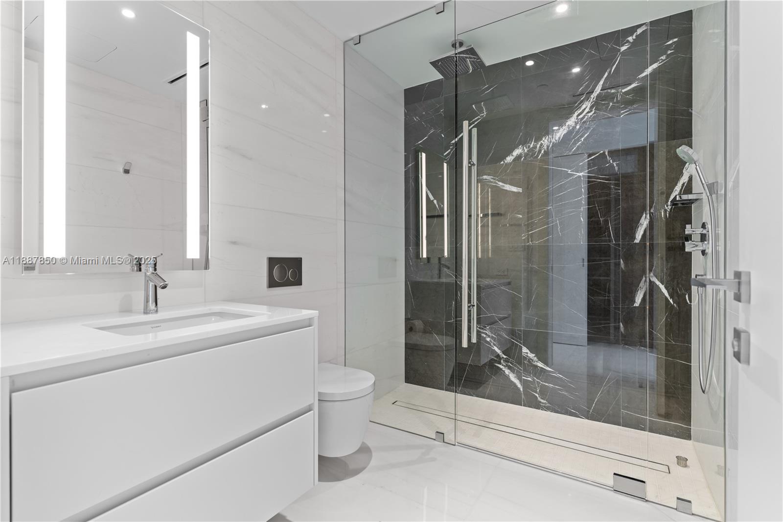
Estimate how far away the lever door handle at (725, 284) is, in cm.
61.9
